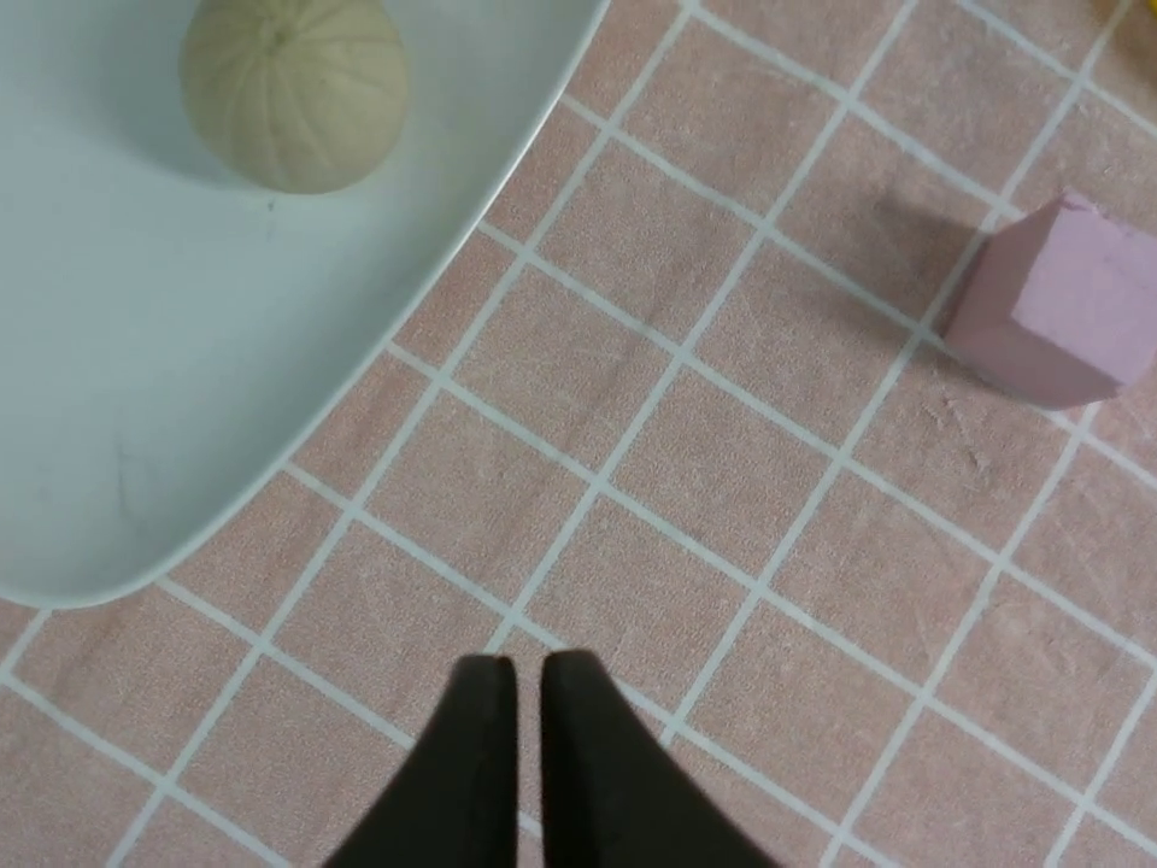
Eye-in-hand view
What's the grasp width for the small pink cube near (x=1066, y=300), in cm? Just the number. 4.9
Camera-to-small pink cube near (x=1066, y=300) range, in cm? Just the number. 25.4
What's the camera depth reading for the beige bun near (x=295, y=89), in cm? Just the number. 23.7
